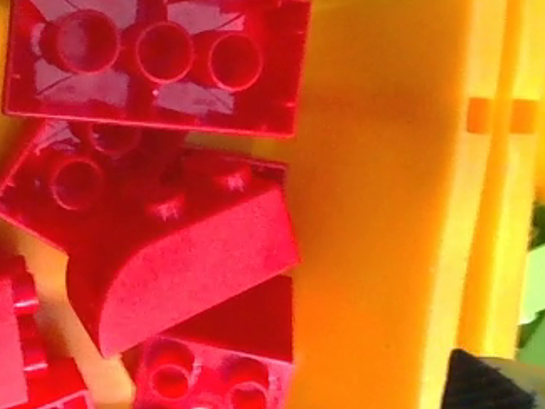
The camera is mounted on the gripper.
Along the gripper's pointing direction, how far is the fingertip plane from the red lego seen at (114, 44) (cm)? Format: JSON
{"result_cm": 5.7}
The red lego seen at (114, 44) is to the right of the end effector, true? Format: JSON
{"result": false}
